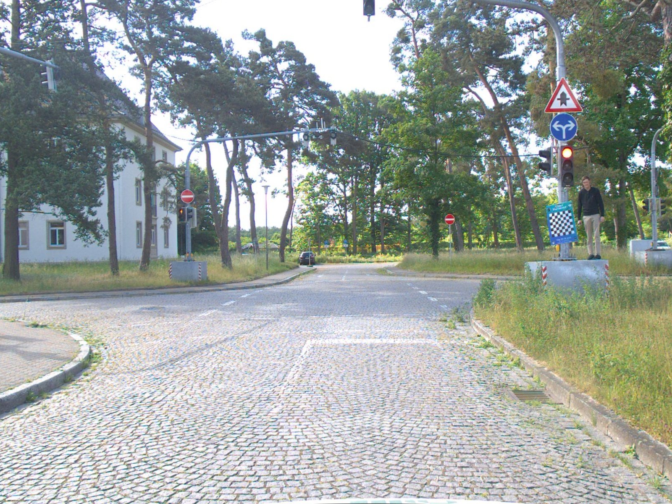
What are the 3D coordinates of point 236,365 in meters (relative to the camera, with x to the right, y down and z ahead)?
(-1.36, 1.48, 9.33)

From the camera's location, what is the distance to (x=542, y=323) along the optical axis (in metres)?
10.4

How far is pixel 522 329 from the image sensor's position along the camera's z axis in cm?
1054

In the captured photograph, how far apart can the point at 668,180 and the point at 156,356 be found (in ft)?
38.2

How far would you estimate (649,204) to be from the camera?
31814 millimetres

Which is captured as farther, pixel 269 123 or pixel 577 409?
pixel 269 123

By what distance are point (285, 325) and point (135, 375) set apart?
5.37 m

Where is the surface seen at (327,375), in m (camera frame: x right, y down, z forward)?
(-0.10, 1.43, 8.23)

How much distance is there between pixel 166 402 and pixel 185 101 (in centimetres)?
2876

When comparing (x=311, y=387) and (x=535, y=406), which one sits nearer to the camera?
(x=535, y=406)

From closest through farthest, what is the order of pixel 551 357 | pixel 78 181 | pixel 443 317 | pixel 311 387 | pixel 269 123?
pixel 311 387 < pixel 551 357 < pixel 443 317 < pixel 78 181 < pixel 269 123

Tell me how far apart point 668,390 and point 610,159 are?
40.9 meters

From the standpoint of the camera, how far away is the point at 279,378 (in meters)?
8.25

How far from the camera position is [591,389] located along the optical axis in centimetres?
699

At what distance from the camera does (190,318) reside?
55.0ft

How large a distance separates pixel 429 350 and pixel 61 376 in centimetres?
514

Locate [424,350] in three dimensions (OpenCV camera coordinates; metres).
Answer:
(1.36, 1.44, 10.30)

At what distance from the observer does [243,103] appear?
115ft

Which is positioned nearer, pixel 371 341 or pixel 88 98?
pixel 371 341

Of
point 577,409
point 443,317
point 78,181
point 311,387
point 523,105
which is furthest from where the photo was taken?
point 523,105

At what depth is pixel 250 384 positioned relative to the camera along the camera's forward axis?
25.9 ft

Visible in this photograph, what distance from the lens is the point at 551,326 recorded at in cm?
1007

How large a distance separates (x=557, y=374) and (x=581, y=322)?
2.42 meters
